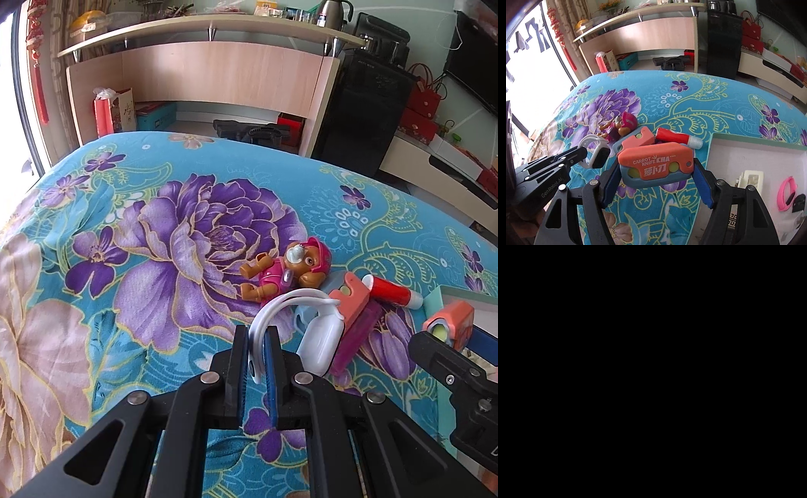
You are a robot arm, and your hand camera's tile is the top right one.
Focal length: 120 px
1. How distant is the surface at <645, 82> from the red tube located at <675, 138>?
20.3 centimetres.
2. How distant is the surface at <673, 89> from the orange-and-blue toy carrot knife located at <652, 160>?
20.6 centimetres.
3. How distant is the surface at <597, 56> from the surface at <602, 193>?
146.2 centimetres.
4. How distant is the surface at <700, 200> from the surface at <588, 61>?
156.6 centimetres.
5. Which of the surface at <673, 89> and the red tube located at <675, 138> is the camera farther from?
The surface at <673, 89>.
6. How far from the camera would you say the orange-and-blue toy carrot knife located at <652, 160> is?
9.7 centimetres.
